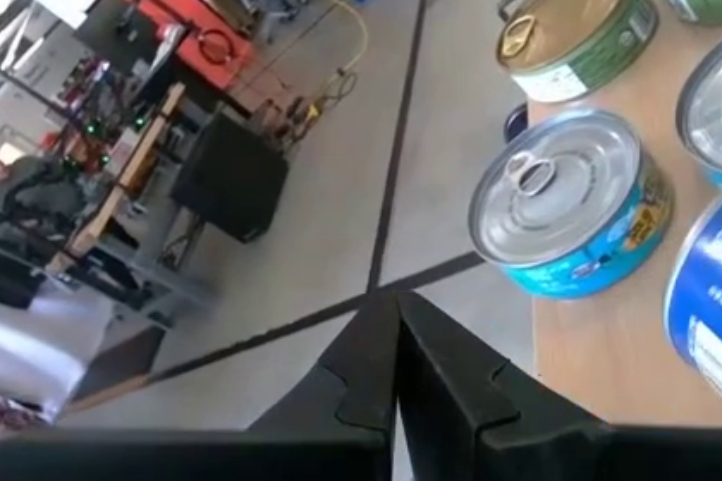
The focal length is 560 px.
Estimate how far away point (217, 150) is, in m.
3.367
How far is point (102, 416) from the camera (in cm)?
379.1
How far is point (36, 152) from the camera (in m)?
3.592
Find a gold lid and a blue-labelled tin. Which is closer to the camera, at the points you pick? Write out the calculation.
Gold lid: pixel (564, 11), depth ≈ 31.4 cm
Blue-labelled tin: pixel (573, 200), depth ≈ 23.2 cm
Comparison: 23.2 < 31.4
Answer: blue-labelled tin
